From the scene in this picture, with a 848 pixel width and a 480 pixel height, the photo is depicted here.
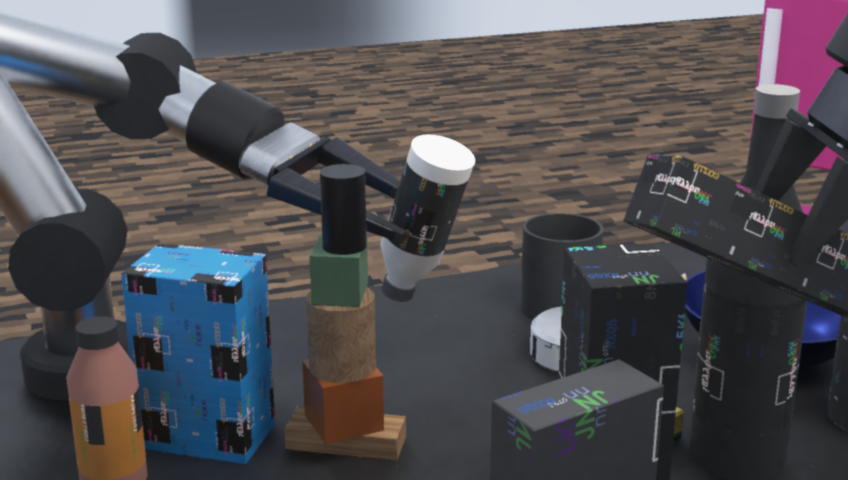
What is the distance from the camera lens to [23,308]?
9.471ft

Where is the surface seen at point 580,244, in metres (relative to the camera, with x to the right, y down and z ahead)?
(0.151, 0.004, 1.145)

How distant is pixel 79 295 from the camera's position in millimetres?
1003

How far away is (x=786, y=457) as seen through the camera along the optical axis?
0.94 m

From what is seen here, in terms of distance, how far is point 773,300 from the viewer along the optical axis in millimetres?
862

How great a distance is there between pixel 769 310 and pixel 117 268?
2.49m

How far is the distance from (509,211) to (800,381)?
96.74 inches

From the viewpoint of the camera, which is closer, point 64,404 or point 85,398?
point 85,398

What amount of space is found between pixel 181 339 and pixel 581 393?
36.4cm

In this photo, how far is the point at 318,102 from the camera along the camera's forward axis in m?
4.67

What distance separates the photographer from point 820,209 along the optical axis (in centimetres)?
69.3

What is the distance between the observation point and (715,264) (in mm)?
878

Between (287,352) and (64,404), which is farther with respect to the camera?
(287,352)

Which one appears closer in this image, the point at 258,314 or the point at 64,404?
the point at 258,314

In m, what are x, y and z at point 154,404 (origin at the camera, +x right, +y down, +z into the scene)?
(-0.214, 0.131, 0.942)

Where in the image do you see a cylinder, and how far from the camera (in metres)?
[342,340], 0.906 metres

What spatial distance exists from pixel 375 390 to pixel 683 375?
1.019ft

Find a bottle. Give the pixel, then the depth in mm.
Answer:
[748,341], 876 mm

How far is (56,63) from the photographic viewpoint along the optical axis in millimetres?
1009
